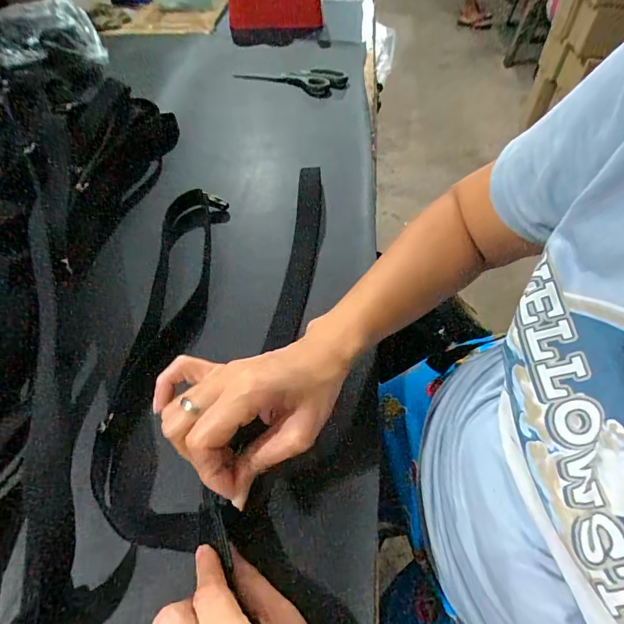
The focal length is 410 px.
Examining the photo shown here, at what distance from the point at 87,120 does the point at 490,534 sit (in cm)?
63.3

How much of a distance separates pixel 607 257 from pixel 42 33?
0.839 m

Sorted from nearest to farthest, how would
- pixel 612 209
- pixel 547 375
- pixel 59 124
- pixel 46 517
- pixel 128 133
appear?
pixel 612 209
pixel 547 375
pixel 46 517
pixel 59 124
pixel 128 133

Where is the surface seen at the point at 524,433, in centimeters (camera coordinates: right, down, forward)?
(12.3, 7.1, 23.9)

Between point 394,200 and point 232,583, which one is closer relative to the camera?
point 232,583

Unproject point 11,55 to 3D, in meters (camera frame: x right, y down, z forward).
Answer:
(-0.491, -0.421, 0.675)

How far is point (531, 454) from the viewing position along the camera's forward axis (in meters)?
0.233

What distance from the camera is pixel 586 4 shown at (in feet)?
5.002

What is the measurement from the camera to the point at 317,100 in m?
0.707

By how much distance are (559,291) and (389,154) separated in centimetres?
178.3

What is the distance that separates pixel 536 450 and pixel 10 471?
363mm

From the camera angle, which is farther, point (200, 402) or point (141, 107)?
point (141, 107)

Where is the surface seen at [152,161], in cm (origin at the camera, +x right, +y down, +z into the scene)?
(-22.3, -21.1, 57.8)

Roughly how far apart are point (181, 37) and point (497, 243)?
86.3 centimetres

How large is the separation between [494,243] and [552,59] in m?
2.044

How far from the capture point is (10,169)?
443 mm

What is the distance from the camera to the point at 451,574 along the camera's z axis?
0.312m

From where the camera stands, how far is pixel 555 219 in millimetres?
264

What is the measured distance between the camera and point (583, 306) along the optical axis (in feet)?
0.761

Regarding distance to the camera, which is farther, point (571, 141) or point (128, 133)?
point (128, 133)

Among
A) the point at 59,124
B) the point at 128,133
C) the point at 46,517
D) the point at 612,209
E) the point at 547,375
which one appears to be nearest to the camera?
the point at 612,209

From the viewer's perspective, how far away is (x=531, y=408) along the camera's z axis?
0.240 metres

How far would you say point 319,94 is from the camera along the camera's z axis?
0.710m
